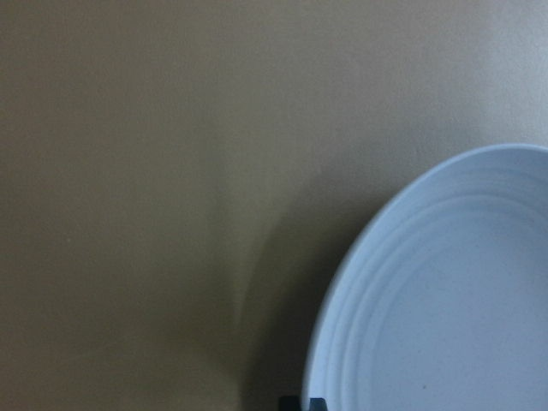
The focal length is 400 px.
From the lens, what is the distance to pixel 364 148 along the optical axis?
187 mm

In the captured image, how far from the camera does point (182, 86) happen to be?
6.20 inches

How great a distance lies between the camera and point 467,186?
0.628 ft

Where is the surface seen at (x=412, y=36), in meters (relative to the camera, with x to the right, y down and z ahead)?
(0.068, -0.085, 0.197)

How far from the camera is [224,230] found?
0.533ft

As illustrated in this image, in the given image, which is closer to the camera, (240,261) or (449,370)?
(240,261)

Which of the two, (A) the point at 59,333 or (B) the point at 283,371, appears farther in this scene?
(B) the point at 283,371

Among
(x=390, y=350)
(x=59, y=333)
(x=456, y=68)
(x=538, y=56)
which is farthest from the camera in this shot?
(x=538, y=56)

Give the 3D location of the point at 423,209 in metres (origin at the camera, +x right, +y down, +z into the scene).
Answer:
(0.070, 0.001, 0.186)

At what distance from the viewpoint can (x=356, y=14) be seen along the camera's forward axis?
186 millimetres

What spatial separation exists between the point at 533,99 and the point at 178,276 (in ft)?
0.72

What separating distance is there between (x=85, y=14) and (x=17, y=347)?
0.395 feet

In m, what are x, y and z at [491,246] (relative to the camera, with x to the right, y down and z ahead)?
(0.113, 0.020, 0.207)

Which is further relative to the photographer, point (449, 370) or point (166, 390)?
point (449, 370)

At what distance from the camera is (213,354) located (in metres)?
0.16

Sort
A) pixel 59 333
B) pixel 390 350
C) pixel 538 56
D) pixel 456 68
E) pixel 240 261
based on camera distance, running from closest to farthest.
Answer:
1. pixel 59 333
2. pixel 240 261
3. pixel 390 350
4. pixel 456 68
5. pixel 538 56

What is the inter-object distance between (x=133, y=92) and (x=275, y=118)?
58 millimetres

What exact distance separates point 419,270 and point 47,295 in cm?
15.8

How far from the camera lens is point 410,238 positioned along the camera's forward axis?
0.19 m

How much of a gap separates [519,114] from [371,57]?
99mm

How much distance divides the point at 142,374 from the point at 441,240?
0.481ft

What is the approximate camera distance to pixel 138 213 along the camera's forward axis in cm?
15.1

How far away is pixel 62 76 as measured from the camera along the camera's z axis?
0.467ft
